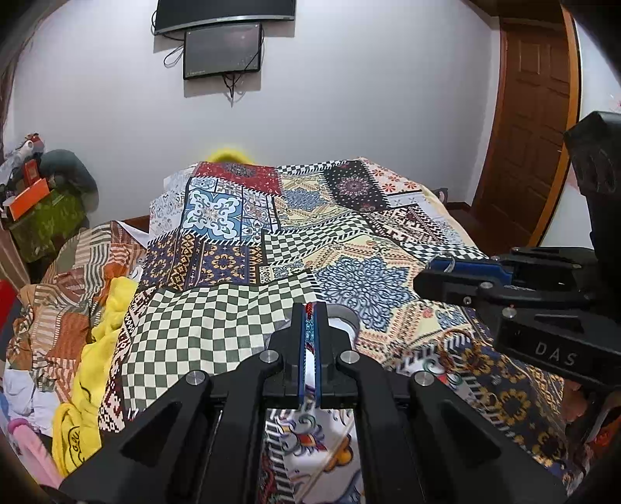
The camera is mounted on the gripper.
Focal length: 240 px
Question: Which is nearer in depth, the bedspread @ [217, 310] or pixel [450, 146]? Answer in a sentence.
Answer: The bedspread @ [217, 310] is the nearer one.

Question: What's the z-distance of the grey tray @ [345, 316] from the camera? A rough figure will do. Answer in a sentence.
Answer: I'd estimate 25 centimetres.

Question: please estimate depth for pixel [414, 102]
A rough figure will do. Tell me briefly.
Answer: 126 centimetres or so.

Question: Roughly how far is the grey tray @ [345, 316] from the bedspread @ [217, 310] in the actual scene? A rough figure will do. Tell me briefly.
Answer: Around 16 centimetres.

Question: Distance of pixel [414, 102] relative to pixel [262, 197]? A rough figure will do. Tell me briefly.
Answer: Estimated: 136 centimetres.

